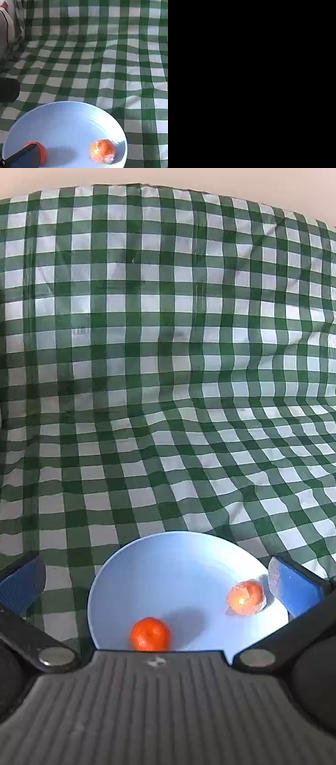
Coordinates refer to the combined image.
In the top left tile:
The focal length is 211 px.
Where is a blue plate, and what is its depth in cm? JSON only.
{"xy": [66, 114], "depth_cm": 36.5}
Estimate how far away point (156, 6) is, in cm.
55.5
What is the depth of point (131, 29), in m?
0.586
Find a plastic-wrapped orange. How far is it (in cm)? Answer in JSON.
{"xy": [102, 150], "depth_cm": 29.1}
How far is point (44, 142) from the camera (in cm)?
32.7
